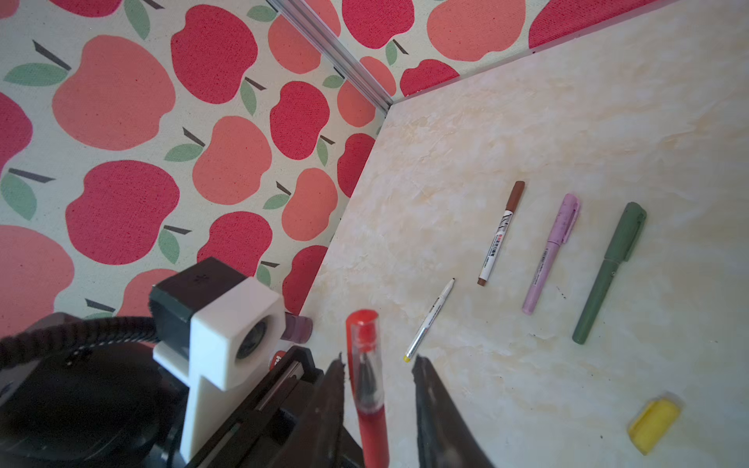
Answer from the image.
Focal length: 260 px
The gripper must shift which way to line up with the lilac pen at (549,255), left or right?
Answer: Right, I think.
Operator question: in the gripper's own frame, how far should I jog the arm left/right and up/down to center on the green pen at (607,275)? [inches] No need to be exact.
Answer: Aligning the claw with the green pen at (607,275) in gripper coordinates takes 9 in to the right and 3 in down.
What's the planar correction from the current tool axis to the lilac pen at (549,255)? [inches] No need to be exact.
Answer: It's 8 in to the right and 3 in down.
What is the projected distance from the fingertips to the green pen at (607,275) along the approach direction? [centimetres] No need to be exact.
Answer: The green pen at (607,275) is 14 cm ahead.
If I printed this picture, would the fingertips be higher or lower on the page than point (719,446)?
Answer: In the picture, the fingertips appear higher than point (719,446).
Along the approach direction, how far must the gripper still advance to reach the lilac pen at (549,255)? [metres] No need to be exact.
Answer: About 0.18 m.
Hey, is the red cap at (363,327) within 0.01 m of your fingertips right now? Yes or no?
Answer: No.
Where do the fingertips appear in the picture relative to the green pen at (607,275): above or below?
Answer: The fingertips appear below the green pen at (607,275) in the picture.
